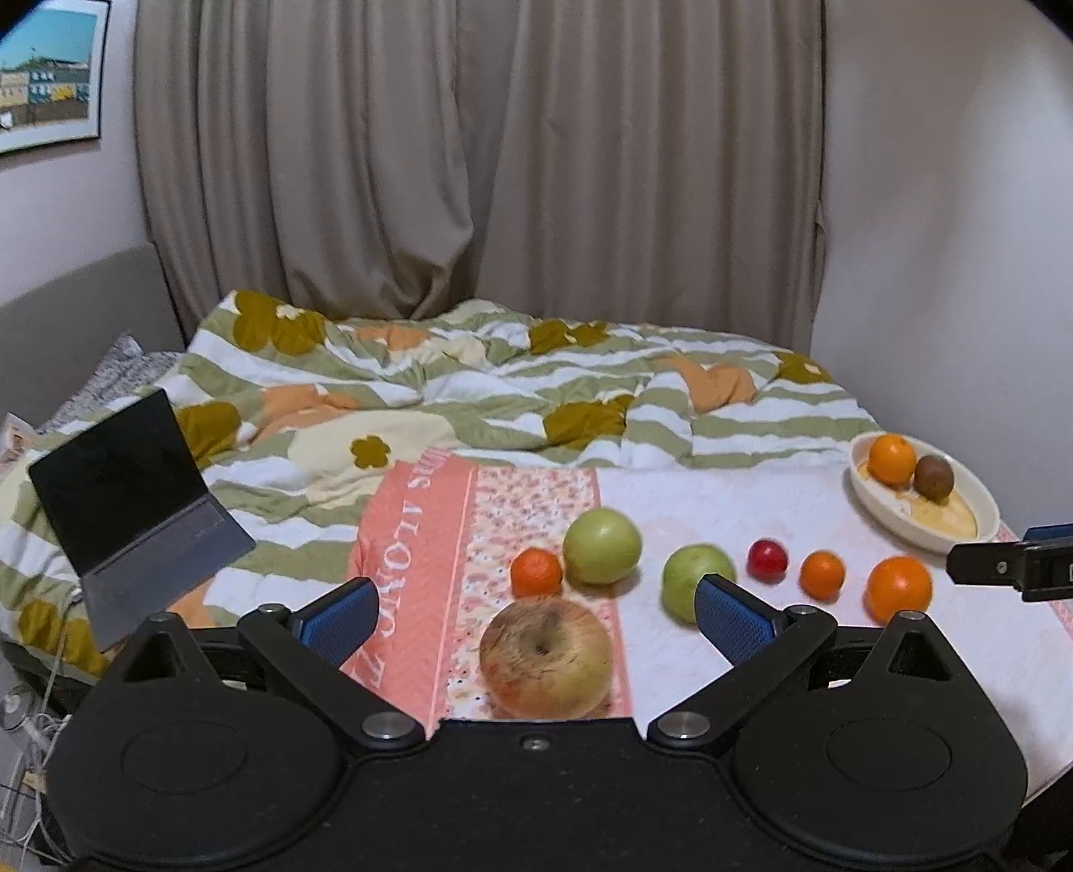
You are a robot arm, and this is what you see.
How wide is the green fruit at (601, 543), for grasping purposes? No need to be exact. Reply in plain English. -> I'd put it at 2 inches.
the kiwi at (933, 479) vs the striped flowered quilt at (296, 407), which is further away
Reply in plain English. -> That's the striped flowered quilt.
